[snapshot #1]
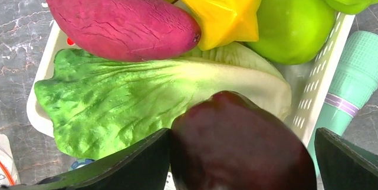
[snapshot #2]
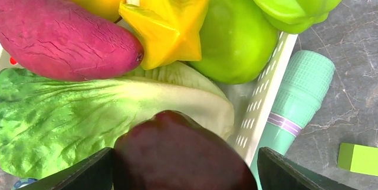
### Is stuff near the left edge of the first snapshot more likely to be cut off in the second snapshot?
yes

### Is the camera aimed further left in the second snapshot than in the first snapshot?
no

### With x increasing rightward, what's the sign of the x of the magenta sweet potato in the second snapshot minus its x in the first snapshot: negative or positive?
negative

